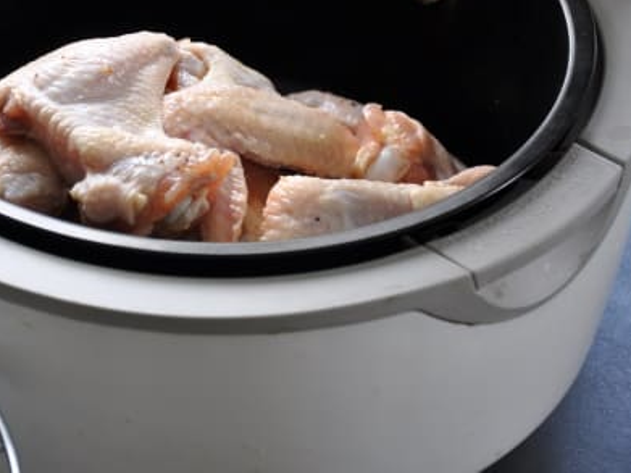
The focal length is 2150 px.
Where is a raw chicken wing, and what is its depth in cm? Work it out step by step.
Pixel: (120, 136)
Endpoints: (26, 65), (236, 233)
Size in pixels = √((236 − 26)² + (233 − 65)²) = 269 px
Real size ≈ 9.4 cm
Distance from the camera = focal length × real size ÷ size in pixels = 2150 × 9.4 ÷ 269 = 75.1 cm
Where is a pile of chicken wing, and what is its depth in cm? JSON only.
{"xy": [183, 144], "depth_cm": 74.3}
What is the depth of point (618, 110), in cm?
72.0
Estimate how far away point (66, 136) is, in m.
0.749
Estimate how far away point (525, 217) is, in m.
0.682
